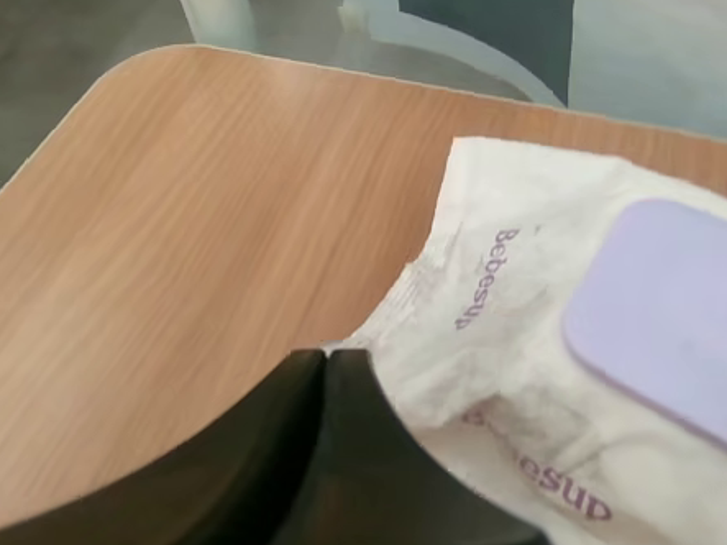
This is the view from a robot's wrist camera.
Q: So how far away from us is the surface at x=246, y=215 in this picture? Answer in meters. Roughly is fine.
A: 0.29 m.
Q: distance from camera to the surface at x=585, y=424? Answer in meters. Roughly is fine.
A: 0.15 m.
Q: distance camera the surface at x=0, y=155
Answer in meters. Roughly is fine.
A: 1.37 m.
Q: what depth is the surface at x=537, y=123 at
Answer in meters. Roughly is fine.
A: 0.30 m.
